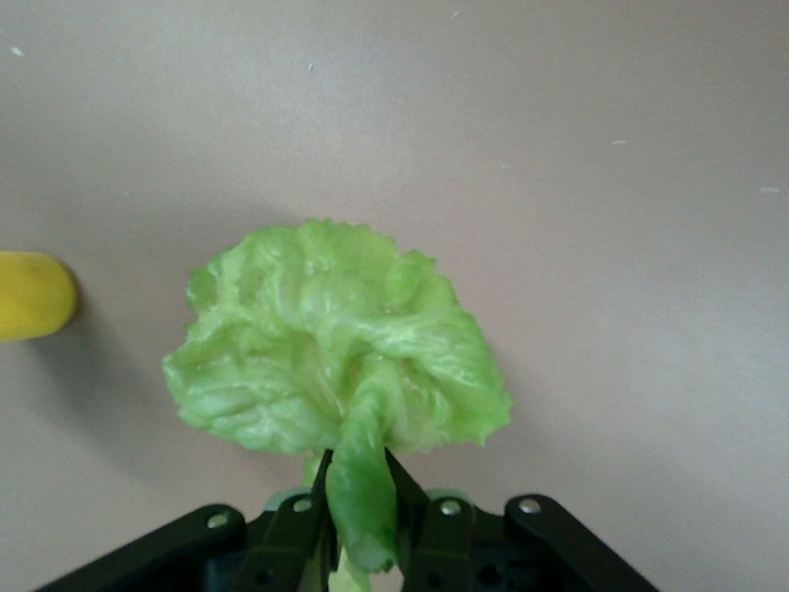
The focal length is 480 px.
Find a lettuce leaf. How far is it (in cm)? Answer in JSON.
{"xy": [333, 353], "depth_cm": 14.6}
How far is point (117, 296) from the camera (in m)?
0.267
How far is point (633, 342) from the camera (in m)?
0.234
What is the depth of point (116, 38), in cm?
26.1
